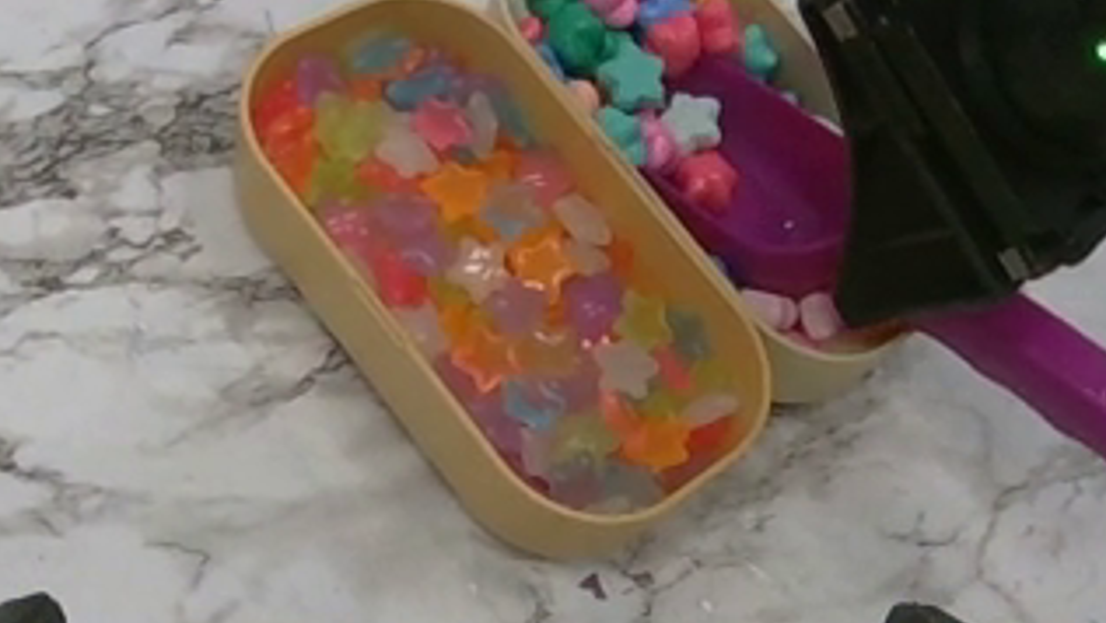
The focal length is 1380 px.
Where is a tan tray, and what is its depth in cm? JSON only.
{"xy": [495, 495], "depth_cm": 40.3}
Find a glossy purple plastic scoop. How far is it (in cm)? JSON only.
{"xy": [782, 232], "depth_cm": 47.9}
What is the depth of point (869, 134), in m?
0.381
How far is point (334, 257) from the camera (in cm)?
40.1
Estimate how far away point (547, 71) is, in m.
0.449
